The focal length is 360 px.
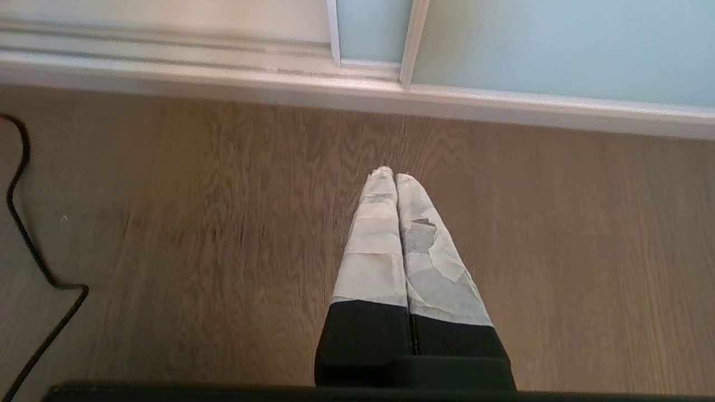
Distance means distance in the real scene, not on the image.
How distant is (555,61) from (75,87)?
90.2 centimetres

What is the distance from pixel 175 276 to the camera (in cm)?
64.5

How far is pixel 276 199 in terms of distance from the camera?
2.238 ft

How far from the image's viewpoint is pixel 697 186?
70.9 centimetres

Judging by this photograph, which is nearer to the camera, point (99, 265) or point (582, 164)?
point (99, 265)

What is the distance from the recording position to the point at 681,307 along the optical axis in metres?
0.65

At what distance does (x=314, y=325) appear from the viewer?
0.62m

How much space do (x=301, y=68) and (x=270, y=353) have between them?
51.7cm

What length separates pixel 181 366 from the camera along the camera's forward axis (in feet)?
2.00

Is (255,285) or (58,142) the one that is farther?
(58,142)

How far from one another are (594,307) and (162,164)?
33.51 inches

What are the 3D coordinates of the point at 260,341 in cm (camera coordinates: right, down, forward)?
(-17.2, 24.2, 62.0)

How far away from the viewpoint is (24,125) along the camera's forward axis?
2.322 feet

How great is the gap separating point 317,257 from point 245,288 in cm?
13.8

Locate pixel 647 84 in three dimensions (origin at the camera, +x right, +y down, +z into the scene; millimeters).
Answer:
(485, -198, 600)

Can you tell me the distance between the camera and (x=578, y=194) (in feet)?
2.28

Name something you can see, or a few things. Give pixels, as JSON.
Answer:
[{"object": "thin black cable", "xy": [34, 251]}]
